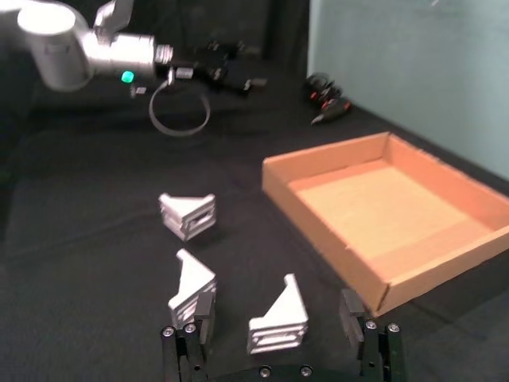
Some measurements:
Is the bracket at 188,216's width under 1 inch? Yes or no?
No
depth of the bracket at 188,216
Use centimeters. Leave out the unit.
29.5
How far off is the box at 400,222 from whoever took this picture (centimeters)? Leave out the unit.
34.9
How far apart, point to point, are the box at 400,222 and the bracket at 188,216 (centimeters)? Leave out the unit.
23.2
